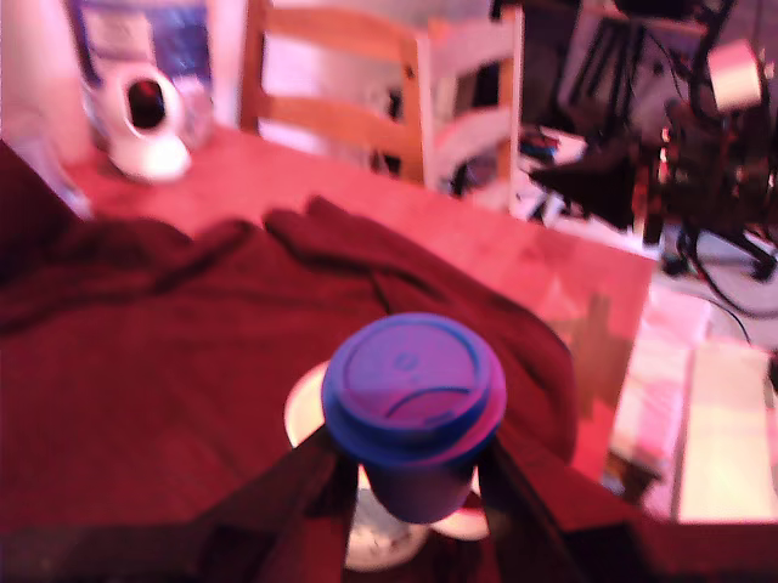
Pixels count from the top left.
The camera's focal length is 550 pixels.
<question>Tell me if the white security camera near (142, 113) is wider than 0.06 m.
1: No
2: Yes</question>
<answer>2: Yes</answer>
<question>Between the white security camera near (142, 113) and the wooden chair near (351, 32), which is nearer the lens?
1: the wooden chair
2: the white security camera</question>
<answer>2: the white security camera</answer>
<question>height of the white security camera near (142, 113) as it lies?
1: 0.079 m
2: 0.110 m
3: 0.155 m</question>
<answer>2: 0.110 m</answer>
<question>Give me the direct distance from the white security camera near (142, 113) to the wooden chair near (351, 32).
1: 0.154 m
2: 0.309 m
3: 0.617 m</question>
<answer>2: 0.309 m</answer>
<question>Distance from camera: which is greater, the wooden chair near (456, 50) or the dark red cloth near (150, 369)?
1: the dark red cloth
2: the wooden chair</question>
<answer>2: the wooden chair</answer>
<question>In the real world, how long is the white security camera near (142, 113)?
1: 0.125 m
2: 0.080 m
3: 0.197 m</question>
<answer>1: 0.125 m</answer>
